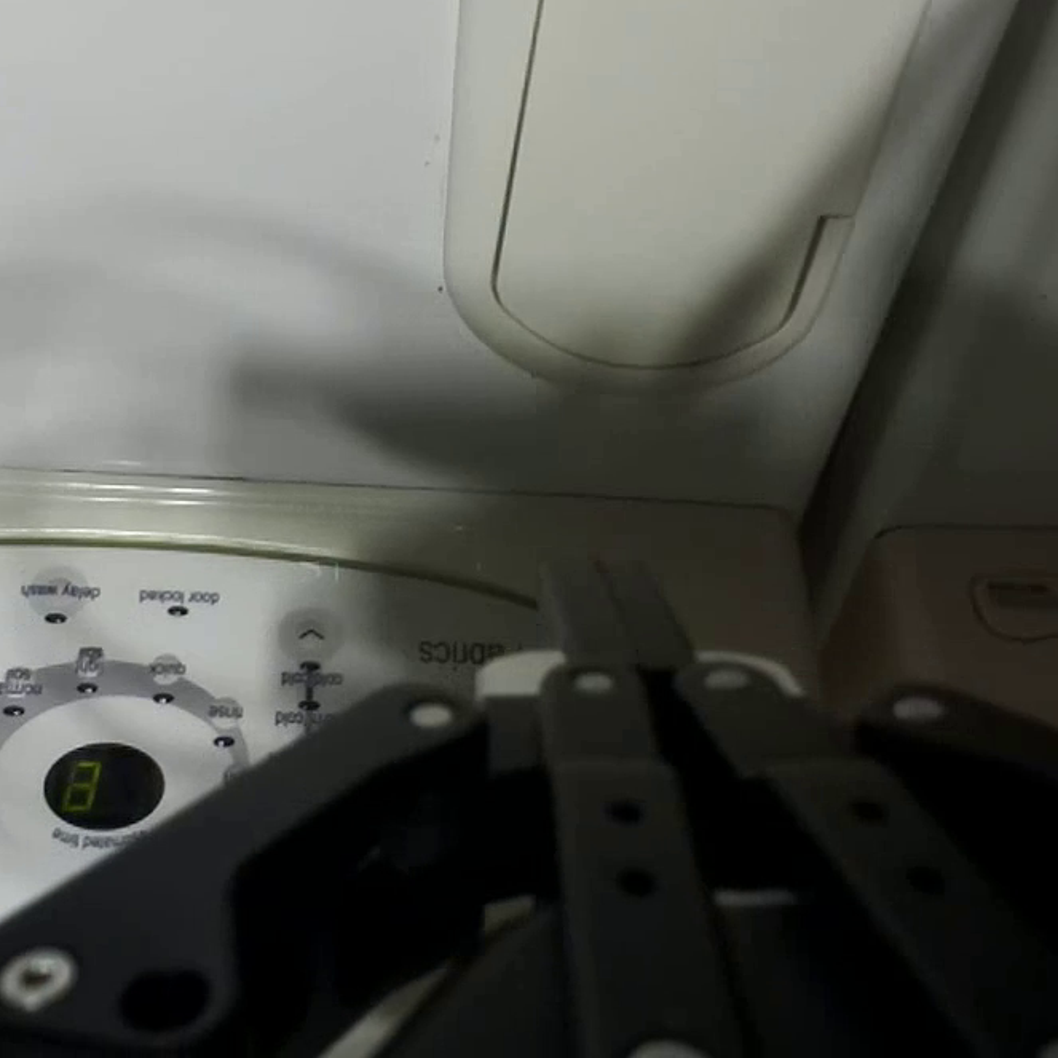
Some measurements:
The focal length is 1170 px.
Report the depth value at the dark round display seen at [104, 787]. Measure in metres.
0.346 metres
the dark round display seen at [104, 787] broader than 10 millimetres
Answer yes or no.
Yes
